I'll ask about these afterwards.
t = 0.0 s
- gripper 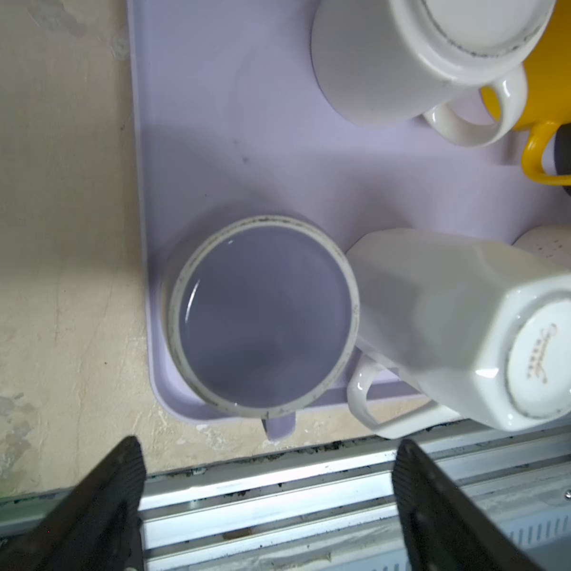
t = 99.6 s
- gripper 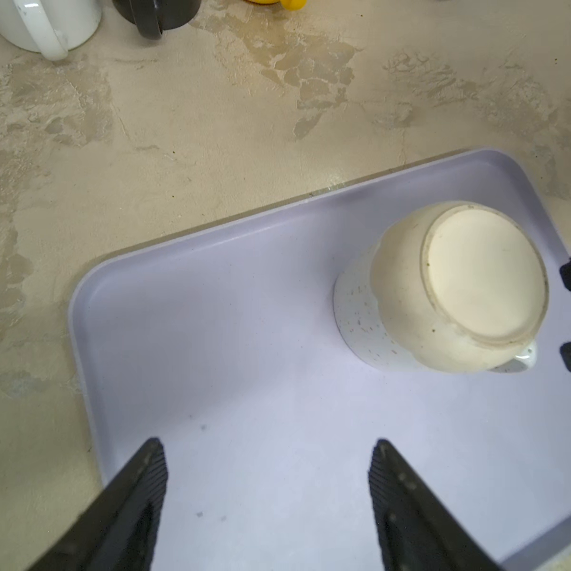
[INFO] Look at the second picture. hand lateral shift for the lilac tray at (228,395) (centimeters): 2.7 to the left
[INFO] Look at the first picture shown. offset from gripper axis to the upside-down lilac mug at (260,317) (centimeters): 0.3 to the left, 2.0 up
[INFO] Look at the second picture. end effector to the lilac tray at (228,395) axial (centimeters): 9.6
